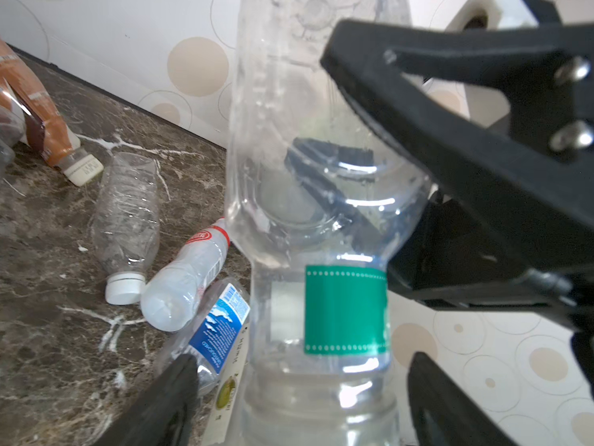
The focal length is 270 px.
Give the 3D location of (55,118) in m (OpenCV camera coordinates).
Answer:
(-0.236, -0.095, 0.262)

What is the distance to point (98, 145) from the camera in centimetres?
34.0

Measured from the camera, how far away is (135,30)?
0.384 metres

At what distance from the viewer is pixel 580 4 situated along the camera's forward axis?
1.845 ft

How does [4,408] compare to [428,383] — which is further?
[4,408]

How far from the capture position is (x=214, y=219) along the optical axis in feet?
1.474

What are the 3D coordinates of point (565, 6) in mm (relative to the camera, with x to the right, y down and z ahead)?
(597, -450, 575)

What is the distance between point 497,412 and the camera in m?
0.566

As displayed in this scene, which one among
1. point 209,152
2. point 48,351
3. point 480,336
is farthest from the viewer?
point 480,336

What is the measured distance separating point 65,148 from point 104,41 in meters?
0.211

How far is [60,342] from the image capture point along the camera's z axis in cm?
21.9

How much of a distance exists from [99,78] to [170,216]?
0.238 m

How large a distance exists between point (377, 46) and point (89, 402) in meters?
0.293

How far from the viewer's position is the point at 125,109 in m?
0.408

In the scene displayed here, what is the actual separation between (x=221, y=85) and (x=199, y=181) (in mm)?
186

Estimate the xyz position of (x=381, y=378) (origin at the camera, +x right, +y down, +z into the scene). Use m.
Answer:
(0.021, 0.035, 0.066)

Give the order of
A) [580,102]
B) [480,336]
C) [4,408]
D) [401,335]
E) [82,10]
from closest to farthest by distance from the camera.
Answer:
[580,102] → [4,408] → [82,10] → [480,336] → [401,335]

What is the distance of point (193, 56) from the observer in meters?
0.447

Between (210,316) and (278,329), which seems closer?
(278,329)

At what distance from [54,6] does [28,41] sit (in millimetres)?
57

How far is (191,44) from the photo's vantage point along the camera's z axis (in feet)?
1.417

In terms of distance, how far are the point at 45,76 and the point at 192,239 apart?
259 millimetres
